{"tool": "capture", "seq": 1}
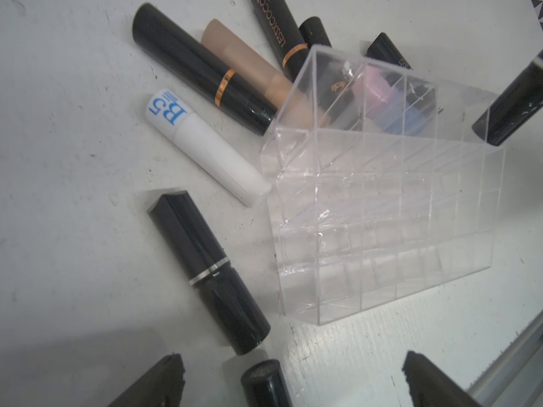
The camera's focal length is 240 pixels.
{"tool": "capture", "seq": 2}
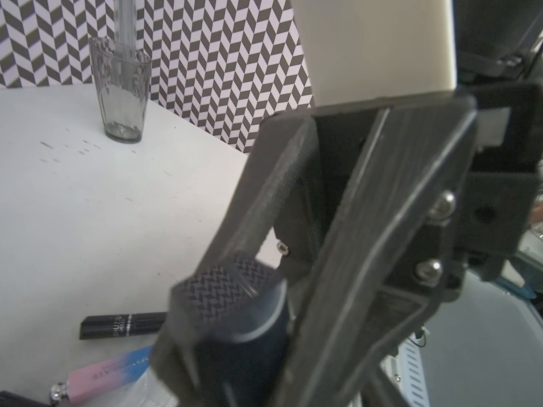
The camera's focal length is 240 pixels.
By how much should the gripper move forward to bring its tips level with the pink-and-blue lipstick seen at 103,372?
Roughly 6.8 centimetres
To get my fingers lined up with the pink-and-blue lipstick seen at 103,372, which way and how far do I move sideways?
15.8 centimetres to the left
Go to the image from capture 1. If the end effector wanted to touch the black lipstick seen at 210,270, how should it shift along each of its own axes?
3.6 centimetres to the left; 1.8 centimetres up; 3.1 centimetres forward
